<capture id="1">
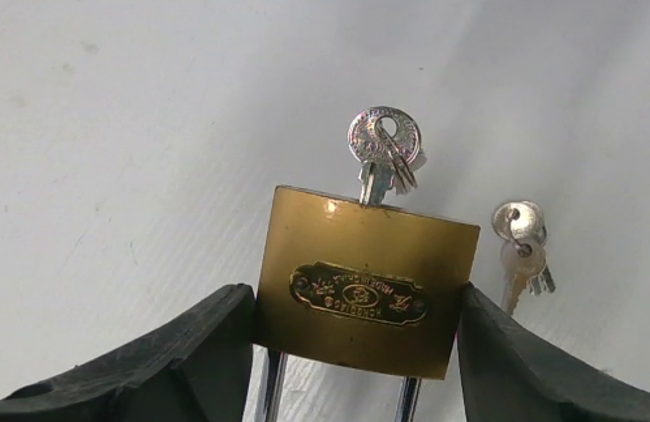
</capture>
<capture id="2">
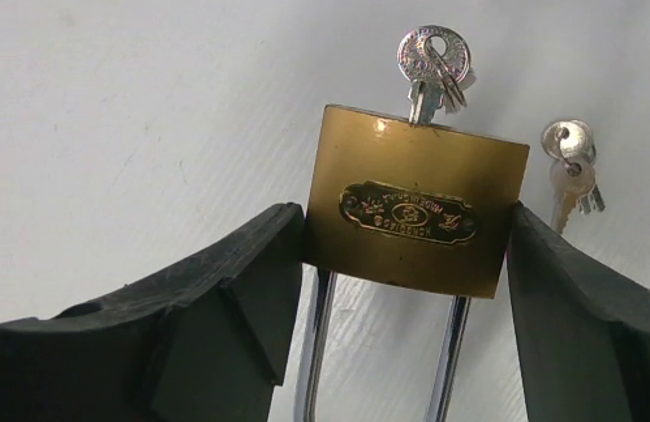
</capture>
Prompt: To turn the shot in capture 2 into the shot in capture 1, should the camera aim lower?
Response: No.

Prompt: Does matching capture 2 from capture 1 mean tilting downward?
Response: Yes.

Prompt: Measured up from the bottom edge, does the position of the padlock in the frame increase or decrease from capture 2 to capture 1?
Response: Decrease.

